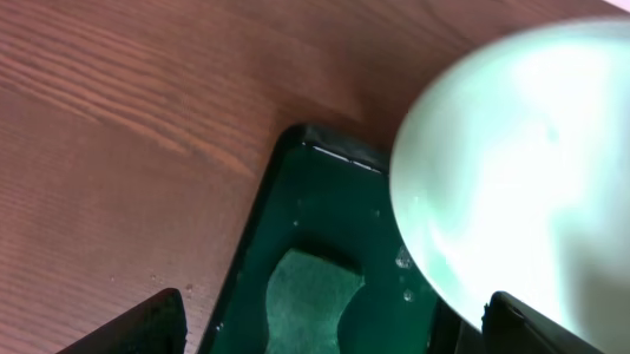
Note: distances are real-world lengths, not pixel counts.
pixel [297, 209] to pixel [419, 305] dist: 13.5 centimetres
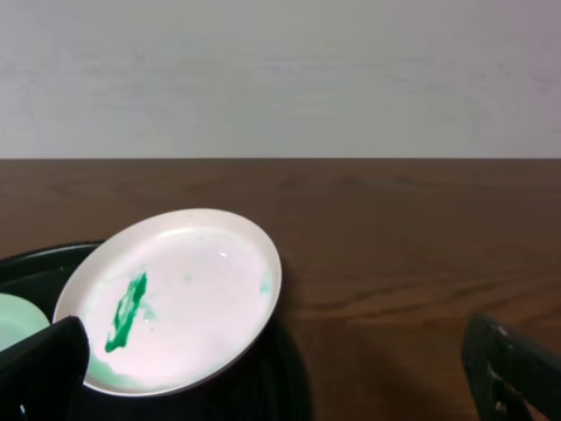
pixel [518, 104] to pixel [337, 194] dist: 29.9 centimetres
